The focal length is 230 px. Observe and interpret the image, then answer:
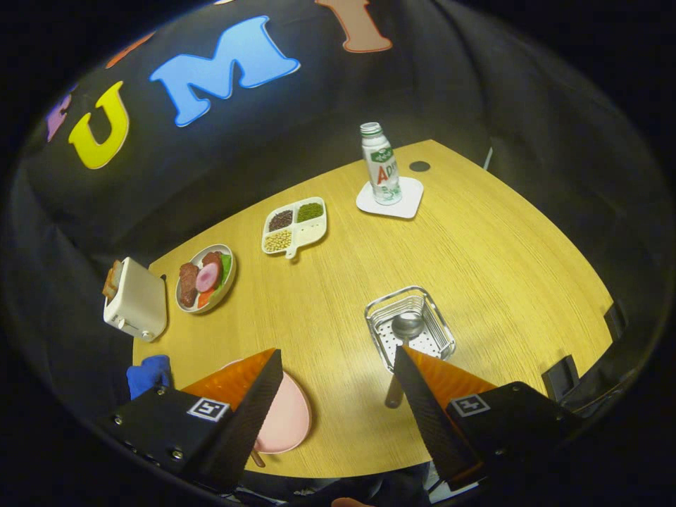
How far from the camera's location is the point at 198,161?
47.4 centimetres

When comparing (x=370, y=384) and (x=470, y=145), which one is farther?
(x=470, y=145)

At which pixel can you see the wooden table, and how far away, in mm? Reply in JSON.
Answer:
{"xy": [517, 282], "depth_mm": 263}

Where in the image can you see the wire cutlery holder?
(439, 320)

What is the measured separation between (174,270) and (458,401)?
737 millimetres

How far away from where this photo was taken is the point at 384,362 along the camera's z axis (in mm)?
243

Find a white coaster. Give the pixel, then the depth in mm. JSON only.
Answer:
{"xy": [408, 201], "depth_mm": 442}

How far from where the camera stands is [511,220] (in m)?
0.33

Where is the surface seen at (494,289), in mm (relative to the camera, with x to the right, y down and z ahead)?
(223, 57, 271)

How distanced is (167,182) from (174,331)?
1.472ft

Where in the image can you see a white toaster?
(134,301)

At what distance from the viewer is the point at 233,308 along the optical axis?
1.309 feet

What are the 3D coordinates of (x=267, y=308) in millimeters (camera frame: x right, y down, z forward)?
(-123, 109, 376)

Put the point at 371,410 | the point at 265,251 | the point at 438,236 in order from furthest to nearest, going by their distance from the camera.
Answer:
the point at 265,251 > the point at 438,236 > the point at 371,410

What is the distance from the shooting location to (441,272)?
320 mm

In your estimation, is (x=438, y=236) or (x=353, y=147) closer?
(x=438, y=236)

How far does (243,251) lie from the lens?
1.685 ft

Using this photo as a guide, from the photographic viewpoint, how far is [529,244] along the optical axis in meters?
0.29

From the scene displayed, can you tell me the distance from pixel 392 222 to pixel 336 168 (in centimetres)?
30.8

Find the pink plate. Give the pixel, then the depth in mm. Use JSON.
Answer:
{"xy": [290, 419], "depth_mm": 228}

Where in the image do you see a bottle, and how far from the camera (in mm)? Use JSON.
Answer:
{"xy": [379, 163], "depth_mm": 374}

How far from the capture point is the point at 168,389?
0.06m

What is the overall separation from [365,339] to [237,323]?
0.767 feet
